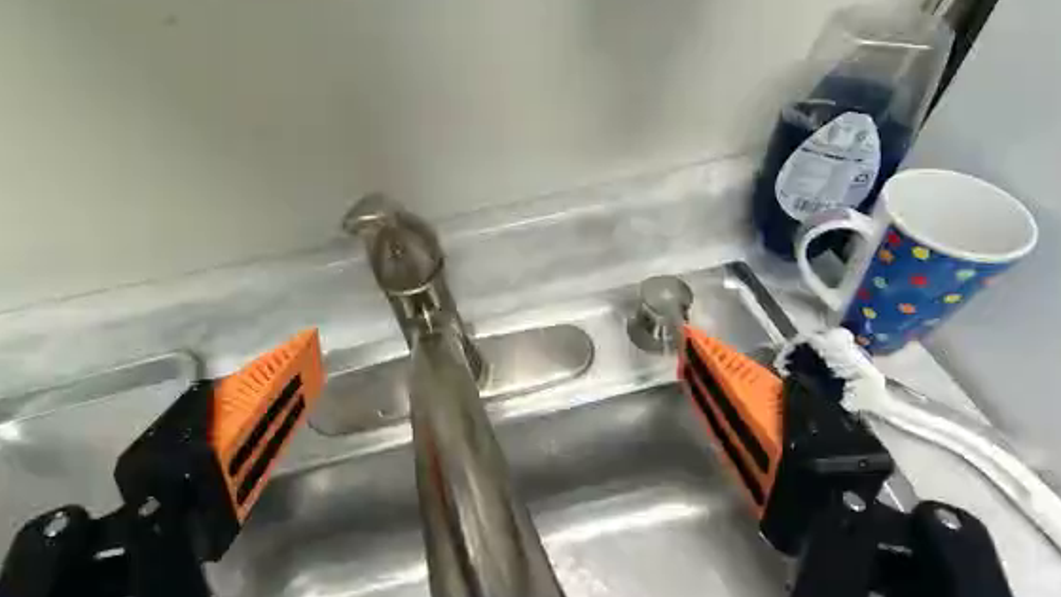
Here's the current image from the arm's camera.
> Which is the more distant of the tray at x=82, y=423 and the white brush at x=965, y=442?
the tray
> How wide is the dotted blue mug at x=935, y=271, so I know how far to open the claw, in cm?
approx. 9.7 cm
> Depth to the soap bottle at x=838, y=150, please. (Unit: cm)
approx. 34.1 cm
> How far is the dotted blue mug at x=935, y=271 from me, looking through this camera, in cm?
approx. 30.0 cm
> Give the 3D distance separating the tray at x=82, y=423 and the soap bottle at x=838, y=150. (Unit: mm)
approx. 703 mm
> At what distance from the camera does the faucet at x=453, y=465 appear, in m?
approx. 0.173 m
